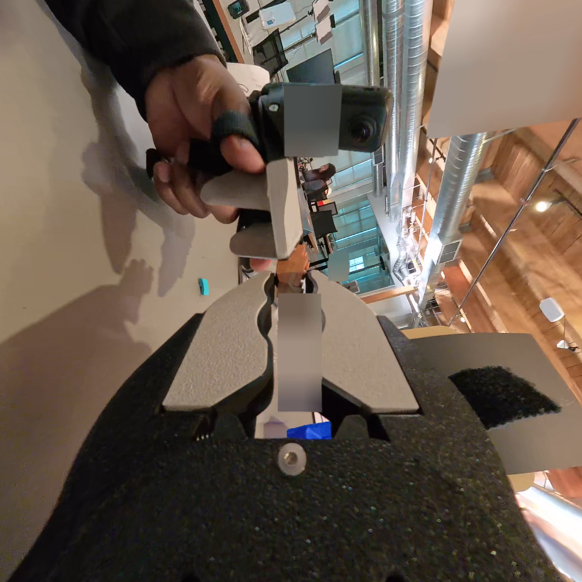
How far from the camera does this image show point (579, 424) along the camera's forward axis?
52.7 cm

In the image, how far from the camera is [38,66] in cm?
14.9

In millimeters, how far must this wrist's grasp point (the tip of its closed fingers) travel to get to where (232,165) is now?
78

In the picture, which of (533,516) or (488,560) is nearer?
(488,560)

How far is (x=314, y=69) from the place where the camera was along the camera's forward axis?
4261 millimetres

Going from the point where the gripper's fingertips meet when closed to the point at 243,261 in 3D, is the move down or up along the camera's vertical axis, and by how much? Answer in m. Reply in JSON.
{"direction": "up", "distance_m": 0.034}

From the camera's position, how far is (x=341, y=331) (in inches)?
3.43

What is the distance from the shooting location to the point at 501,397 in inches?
3.45

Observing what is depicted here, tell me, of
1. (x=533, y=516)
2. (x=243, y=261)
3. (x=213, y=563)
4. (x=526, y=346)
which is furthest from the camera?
(x=533, y=516)

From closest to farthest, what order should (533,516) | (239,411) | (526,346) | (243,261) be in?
(239,411) → (243,261) → (526,346) → (533,516)

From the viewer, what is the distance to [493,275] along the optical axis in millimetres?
4228

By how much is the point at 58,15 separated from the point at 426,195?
19.013ft

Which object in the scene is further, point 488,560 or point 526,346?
point 526,346

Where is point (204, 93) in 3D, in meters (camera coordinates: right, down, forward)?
(-0.059, -0.135, 0.167)

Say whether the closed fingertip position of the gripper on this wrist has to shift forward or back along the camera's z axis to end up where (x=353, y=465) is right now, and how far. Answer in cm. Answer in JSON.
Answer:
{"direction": "back", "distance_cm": 9.5}

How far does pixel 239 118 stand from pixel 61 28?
0.515 feet

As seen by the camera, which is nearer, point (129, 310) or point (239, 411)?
point (239, 411)

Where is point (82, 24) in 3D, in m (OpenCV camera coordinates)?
(-0.146, -0.188, 0.172)

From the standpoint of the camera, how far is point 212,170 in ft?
0.551

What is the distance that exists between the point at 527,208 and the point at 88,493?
4.602 m

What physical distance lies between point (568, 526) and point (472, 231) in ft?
13.255

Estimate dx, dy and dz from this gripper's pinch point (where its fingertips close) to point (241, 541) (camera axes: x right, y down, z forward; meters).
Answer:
(-0.008, 0.050, -0.104)

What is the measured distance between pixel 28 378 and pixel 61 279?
0.051 meters

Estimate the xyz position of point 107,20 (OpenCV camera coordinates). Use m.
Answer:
(-0.126, -0.185, 0.167)

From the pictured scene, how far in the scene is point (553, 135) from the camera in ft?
7.791

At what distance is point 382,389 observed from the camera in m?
0.068

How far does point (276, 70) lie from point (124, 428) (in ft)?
15.063
